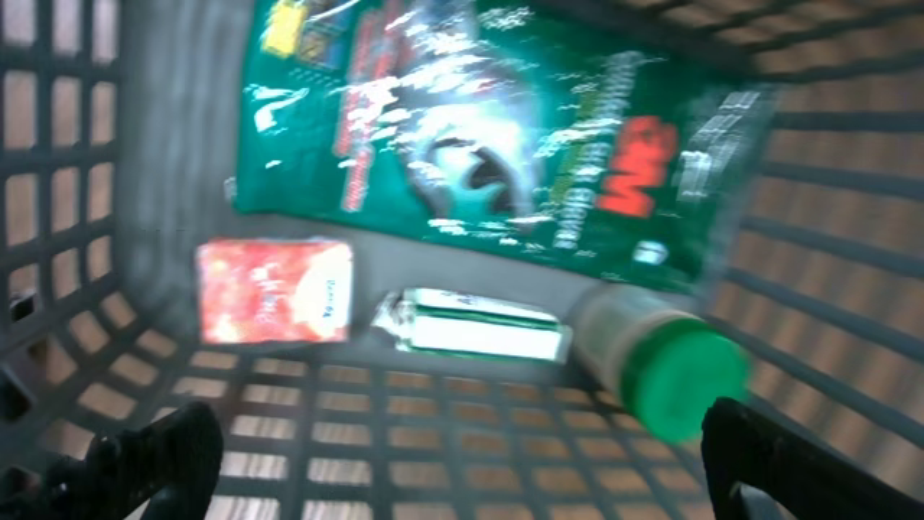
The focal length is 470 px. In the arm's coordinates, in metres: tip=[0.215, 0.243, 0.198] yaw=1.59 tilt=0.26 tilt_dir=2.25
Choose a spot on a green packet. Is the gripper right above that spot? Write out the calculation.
Green packet: pixel (464, 123)
Going straight down, the gripper lands at: (396, 231)
Error right in the image ≈ 0.036 m
Error up in the image ≈ 0.057 m
Image right, in the arm's axes = (cos(yaw), sin(yaw)) = (cos(1.59), sin(1.59)) = (-0.019, 1.000)
Image up, in the arm's axes = (-sin(yaw), cos(yaw)) = (-1.000, -0.019)
Move = error right * image right + error up * image up = 0.036 * (-0.019, 1.000) + 0.057 * (-1.000, -0.019) = (-0.058, 0.035) m
Goal = tip + move = (0.215, 0.243) + (-0.058, 0.035) = (0.157, 0.278) m
Length of the move = sqrt((-0.058)^2 + 0.035^2) = 0.068 m
Lined up (within 0.02 m)? 0.068 >= 0.02, so no
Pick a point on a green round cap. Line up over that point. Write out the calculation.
Green round cap: pixel (685, 369)
Going straight down, the gripper lands at: (396, 231)
Error right in the image ≈ 0.143 m
Error up in the image ≈ -0.064 m
Image right, in the arm's axes = (cos(yaw), sin(yaw)) = (cos(1.59), sin(1.59)) = (-0.019, 1.000)
Image up, in the arm's axes = (-sin(yaw), cos(yaw)) = (-1.000, -0.019)
Move = error right * image right + error up * image up = 0.143 * (-0.019, 1.000) + (-0.064) * (-1.000, -0.019) = (0.061, 0.144) m
Goal = tip + move = (0.215, 0.243) + (0.061, 0.144) = (0.276, 0.387) m
Length of the move = sqrt(0.061^2 + 0.144^2) = 0.156 m
Already lined up (within 0.02 m)? 0.156 >= 0.02, so no
